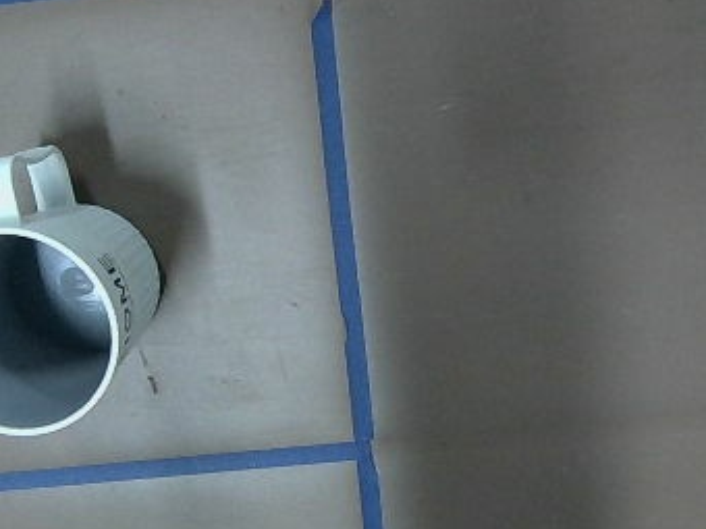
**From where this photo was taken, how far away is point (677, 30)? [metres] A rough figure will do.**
0.44

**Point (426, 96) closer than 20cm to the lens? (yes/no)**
no

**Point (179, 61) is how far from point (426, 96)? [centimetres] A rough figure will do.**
11

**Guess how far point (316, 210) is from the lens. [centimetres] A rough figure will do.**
46

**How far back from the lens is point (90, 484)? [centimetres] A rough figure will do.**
49

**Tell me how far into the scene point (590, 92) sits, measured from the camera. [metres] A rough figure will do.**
0.44

